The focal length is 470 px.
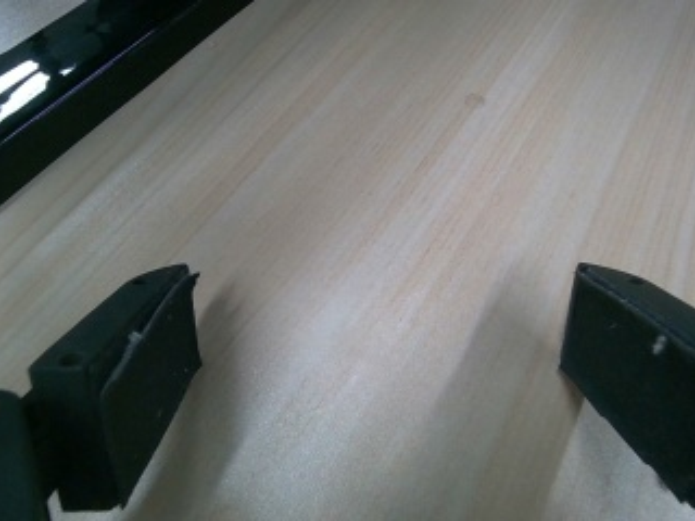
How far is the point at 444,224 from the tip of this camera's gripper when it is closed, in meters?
0.026

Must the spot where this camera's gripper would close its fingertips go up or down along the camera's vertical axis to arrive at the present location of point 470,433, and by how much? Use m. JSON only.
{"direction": "down", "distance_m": 0.028}

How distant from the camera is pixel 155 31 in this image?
136 millimetres

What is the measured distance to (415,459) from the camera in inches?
3.72

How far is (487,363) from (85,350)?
0.079 meters

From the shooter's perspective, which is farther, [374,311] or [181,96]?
[181,96]

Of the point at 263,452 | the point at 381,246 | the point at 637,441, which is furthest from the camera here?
the point at 381,246

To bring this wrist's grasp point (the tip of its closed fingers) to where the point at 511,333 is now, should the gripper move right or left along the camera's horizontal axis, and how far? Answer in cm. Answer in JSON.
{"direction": "right", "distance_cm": 3.1}

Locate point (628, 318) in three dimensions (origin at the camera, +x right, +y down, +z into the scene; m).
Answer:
(0.043, 0.009, 0.073)

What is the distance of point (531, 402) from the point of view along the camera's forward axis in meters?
0.101

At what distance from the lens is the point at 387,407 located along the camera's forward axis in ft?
0.326

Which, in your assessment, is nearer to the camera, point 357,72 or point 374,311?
point 374,311

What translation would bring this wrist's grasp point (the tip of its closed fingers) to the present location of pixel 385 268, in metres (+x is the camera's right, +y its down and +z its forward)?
(0.003, -0.006, 0.001)

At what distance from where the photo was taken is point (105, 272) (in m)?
0.111

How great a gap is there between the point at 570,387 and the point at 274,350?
0.065 m

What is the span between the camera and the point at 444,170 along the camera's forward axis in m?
0.130

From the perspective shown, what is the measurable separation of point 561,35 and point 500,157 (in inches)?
2.38

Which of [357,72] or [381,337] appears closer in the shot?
[381,337]

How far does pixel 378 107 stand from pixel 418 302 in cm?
6.3

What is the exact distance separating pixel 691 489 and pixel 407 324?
0.057m

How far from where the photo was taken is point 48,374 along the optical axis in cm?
5.8

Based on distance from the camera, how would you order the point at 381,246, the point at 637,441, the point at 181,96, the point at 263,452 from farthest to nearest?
the point at 181,96 → the point at 381,246 → the point at 263,452 → the point at 637,441

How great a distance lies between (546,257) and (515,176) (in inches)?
0.98

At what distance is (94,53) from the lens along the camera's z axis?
12.9 cm

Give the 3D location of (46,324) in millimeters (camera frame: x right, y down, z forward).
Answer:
(-68, 14, 104)

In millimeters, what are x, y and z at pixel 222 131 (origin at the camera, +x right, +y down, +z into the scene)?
(-35, -37, 133)

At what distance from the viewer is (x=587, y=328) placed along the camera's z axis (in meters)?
0.083
